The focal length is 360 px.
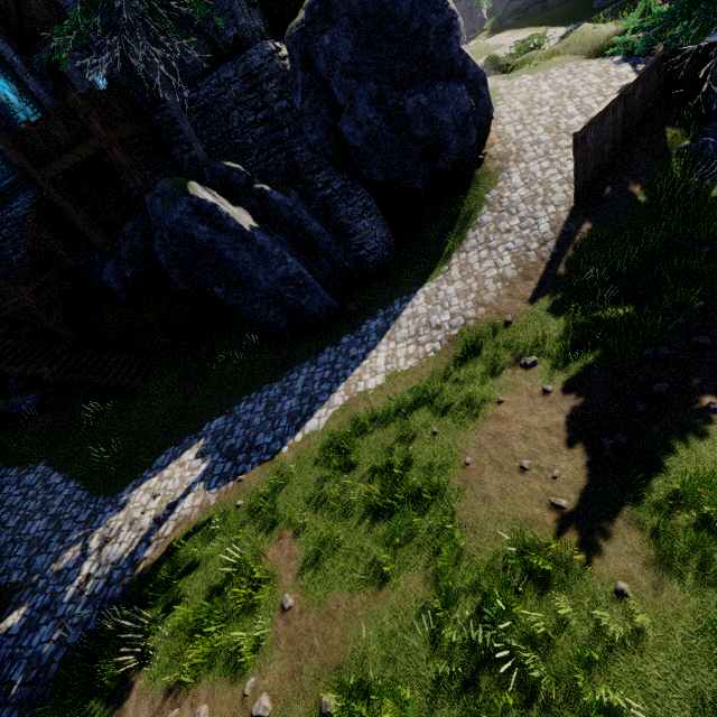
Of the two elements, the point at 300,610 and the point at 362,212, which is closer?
the point at 300,610

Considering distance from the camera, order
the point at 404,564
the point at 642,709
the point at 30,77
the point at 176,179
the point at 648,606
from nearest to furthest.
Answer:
the point at 642,709
the point at 648,606
the point at 404,564
the point at 176,179
the point at 30,77

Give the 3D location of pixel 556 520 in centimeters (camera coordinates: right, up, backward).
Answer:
(331, -271, -600)

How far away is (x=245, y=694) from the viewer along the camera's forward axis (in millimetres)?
5945

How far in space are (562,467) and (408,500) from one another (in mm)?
2967

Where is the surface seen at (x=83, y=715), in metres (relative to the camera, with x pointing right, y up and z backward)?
(-5.20, -6.75, -6.78)

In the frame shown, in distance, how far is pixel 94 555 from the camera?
9672 millimetres

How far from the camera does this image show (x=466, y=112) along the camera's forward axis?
1222cm

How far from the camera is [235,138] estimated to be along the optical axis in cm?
1341

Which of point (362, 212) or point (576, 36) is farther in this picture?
point (576, 36)

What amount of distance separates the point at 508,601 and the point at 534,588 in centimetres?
45

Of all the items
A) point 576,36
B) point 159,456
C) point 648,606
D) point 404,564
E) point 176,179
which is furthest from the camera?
point 576,36

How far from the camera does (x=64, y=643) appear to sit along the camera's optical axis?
8.06 m

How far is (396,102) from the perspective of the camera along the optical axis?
1121 centimetres

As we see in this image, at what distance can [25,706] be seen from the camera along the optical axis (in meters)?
7.36

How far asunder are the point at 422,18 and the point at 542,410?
37.2 feet

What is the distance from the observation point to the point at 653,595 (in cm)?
479

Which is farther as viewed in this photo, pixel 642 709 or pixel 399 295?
pixel 399 295

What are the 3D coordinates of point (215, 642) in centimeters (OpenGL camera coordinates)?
(-266, -530, -669)

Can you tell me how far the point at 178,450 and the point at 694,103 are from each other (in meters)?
19.7

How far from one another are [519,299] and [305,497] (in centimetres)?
758

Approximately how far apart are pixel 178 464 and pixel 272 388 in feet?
11.9

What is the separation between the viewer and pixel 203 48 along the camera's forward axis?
12227 mm
